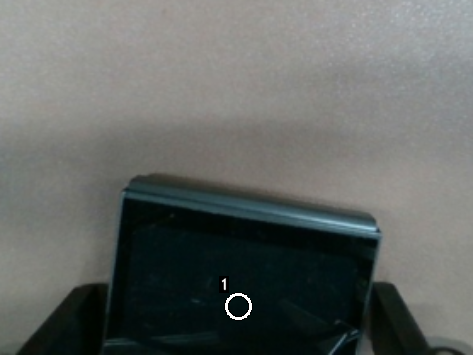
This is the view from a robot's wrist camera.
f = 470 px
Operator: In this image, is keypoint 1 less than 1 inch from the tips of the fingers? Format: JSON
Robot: {"estimate": false}
